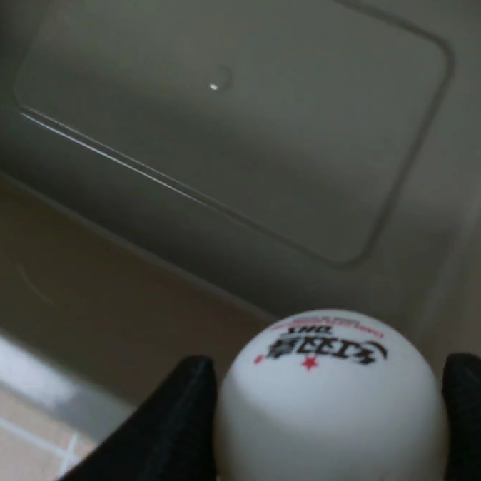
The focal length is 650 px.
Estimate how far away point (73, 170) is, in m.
0.28
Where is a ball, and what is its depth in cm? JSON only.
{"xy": [332, 404], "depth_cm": 9.2}
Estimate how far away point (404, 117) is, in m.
0.26
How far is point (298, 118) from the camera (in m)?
0.27
